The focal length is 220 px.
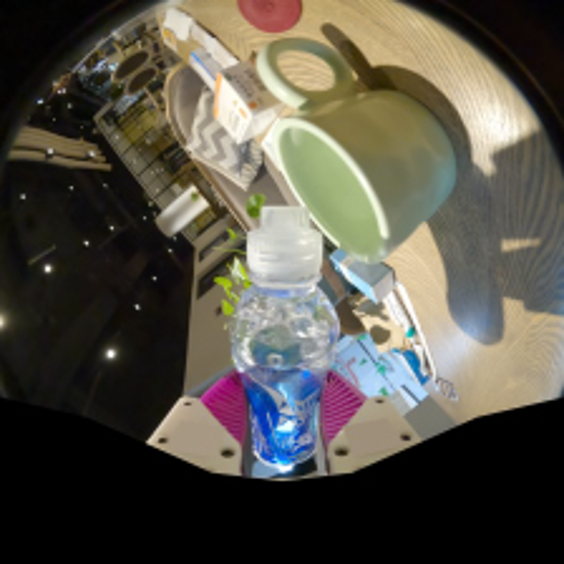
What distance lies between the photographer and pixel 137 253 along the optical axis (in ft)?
12.85

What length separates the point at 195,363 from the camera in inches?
88.68

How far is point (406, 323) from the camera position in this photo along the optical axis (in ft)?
1.03

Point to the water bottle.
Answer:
(278,341)

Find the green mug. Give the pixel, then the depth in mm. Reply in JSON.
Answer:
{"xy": [353, 157], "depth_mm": 68}

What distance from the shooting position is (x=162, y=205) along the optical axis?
17.360 ft

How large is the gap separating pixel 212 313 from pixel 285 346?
3025 mm

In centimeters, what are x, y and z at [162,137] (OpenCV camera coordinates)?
(-331.8, -393.6, 432.9)

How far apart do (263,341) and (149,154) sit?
672.7 centimetres

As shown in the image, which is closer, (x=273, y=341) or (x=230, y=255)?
(x=273, y=341)

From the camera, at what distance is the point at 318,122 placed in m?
0.07

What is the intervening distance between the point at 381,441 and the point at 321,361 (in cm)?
5.0

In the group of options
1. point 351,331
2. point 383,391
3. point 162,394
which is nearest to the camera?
point 383,391

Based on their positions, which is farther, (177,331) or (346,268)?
(177,331)

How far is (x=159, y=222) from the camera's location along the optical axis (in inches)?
175.49

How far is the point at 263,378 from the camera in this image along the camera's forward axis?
9.7 centimetres

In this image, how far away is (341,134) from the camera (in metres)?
0.07

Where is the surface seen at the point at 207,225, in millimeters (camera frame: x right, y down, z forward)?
(-2216, -1624, 6049)

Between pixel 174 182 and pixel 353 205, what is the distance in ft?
20.89
